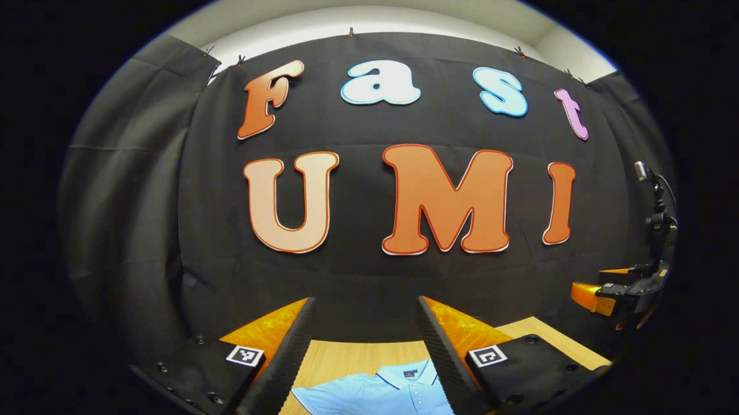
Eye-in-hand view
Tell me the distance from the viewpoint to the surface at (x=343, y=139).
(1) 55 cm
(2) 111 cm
(1) 55 cm
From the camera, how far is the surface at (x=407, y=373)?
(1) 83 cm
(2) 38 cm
(2) 38 cm
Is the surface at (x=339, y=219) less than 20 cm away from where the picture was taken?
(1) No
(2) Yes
(1) No
